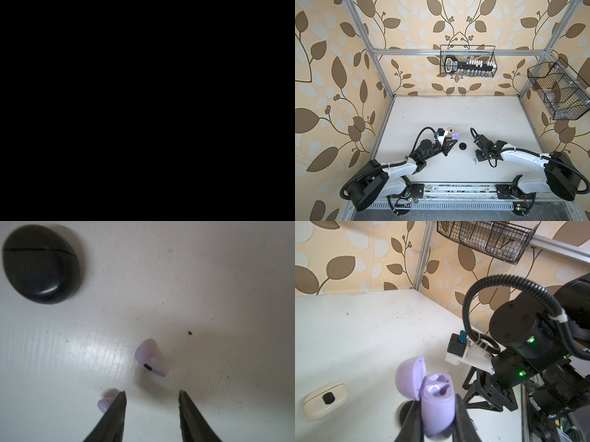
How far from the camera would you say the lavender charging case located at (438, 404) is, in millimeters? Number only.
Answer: 66
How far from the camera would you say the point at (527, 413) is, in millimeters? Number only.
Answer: 345
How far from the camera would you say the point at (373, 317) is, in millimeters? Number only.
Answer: 424
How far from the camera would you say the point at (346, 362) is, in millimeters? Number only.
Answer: 269
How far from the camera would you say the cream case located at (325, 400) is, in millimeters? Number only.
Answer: 186
